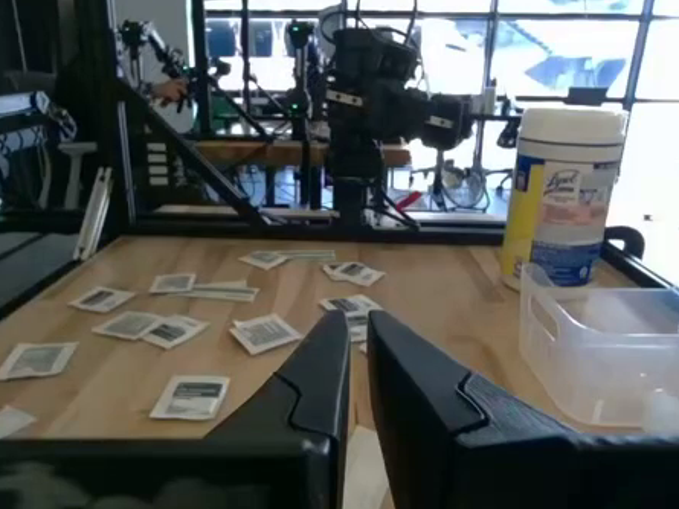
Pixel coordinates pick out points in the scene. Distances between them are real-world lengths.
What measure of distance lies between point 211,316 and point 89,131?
524 mm

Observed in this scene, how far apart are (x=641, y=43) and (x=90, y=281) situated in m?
4.660

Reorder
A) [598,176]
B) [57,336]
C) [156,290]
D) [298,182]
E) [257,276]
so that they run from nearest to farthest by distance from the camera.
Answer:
[57,336], [598,176], [156,290], [257,276], [298,182]

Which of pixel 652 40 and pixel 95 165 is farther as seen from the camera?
pixel 652 40

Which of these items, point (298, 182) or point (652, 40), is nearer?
point (298, 182)

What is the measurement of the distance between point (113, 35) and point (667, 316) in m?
0.742

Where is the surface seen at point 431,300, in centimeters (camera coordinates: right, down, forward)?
(10.4, 5.3, 57.2)

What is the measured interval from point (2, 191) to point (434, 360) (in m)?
0.899

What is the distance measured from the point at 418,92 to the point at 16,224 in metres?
0.656

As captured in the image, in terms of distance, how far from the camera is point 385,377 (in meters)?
0.091

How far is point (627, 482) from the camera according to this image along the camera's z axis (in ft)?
0.116

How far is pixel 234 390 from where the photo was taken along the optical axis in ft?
1.305

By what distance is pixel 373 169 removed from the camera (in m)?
0.727

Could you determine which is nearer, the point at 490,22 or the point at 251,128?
the point at 251,128

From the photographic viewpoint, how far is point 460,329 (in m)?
0.510

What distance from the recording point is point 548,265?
569 millimetres

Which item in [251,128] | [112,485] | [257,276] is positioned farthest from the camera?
[251,128]

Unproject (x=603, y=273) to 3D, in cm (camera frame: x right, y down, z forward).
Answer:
(35.0, 2.5, 67.0)

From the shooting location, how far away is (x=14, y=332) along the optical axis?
0.470m

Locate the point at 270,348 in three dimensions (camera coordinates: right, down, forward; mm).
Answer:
(-64, 87, 460)

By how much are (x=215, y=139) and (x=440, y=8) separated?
3.170m

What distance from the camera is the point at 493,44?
420.9 cm

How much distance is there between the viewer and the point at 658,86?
4.046 m
